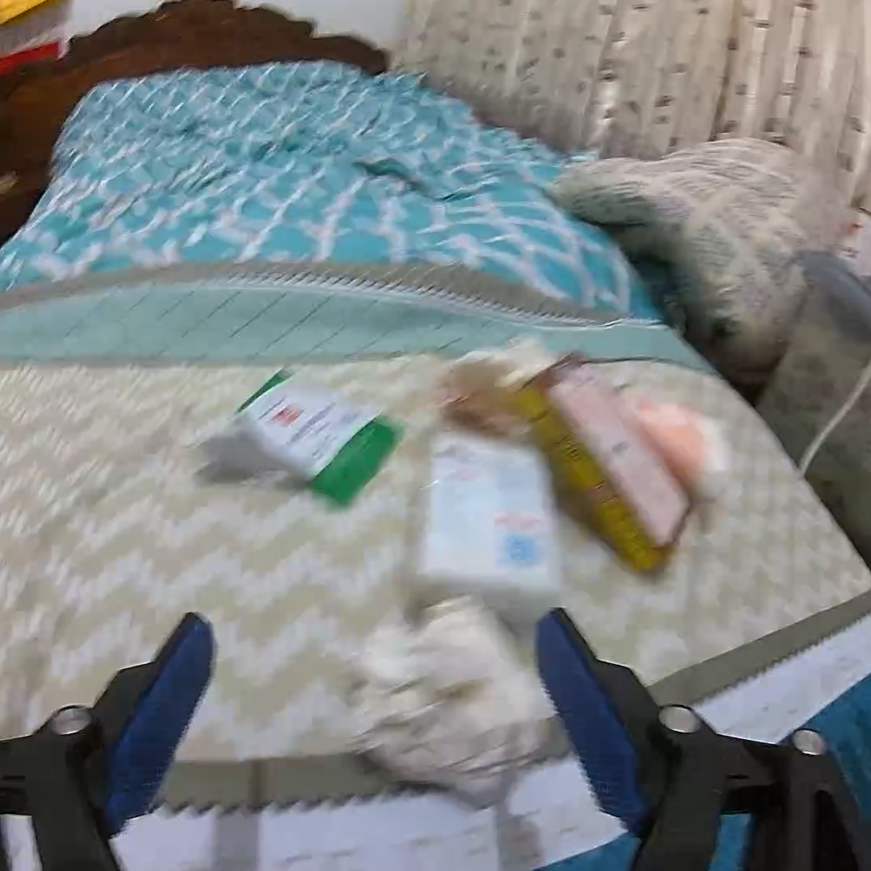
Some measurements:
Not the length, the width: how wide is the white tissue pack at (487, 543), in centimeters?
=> The span of the white tissue pack at (487, 543) from edge to edge is 6.3 cm.
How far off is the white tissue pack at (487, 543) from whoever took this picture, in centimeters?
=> The distance from the camera to the white tissue pack at (487, 543) is 21.1 cm.
